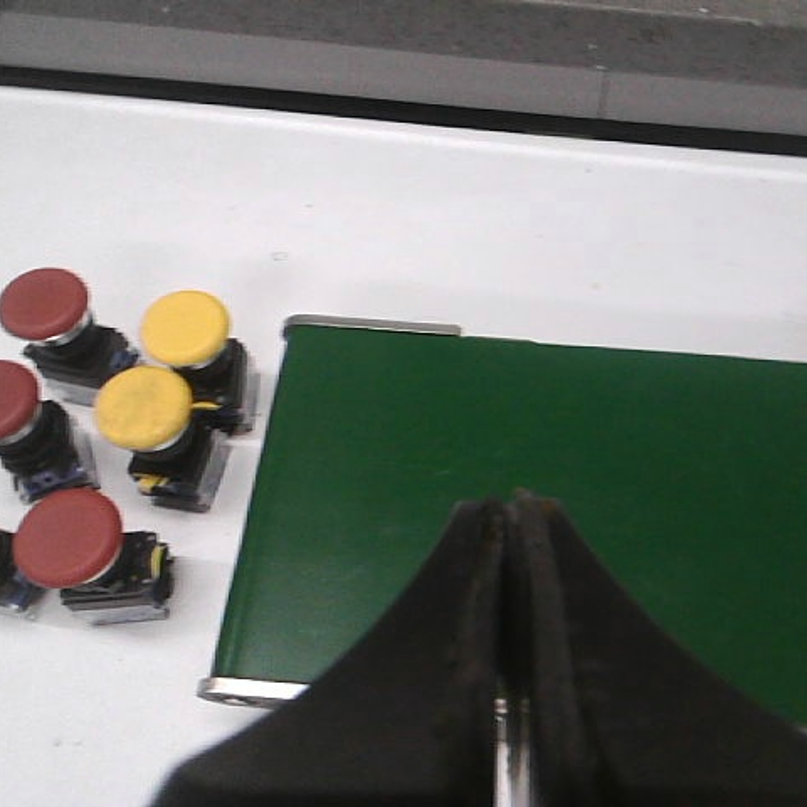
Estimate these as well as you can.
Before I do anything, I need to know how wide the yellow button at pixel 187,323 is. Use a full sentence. The estimated width of the yellow button at pixel 187,323 is 3.6 cm.
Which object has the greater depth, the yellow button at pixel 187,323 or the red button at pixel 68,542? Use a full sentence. For the yellow button at pixel 187,323 versus the red button at pixel 68,542, the deeper object is the yellow button.
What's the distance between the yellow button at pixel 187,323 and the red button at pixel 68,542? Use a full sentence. The yellow button at pixel 187,323 and the red button at pixel 68,542 are 10.0 cm apart.
